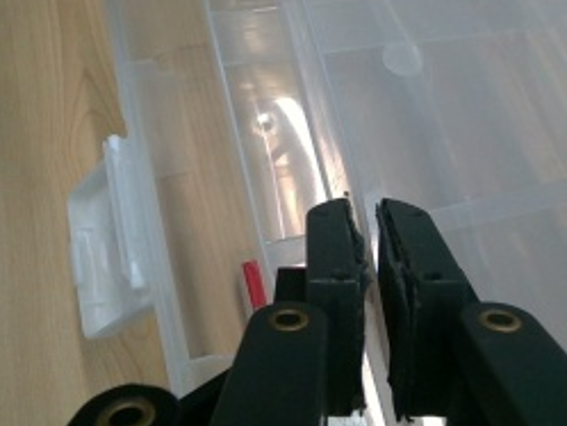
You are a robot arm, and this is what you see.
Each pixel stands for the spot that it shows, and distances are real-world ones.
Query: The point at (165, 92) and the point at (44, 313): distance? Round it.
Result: approximately 6 inches
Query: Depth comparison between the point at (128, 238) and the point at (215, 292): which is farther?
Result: the point at (215, 292)
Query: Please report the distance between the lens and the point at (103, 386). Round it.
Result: approximately 10 inches
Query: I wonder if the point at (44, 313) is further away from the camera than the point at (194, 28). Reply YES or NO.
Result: NO
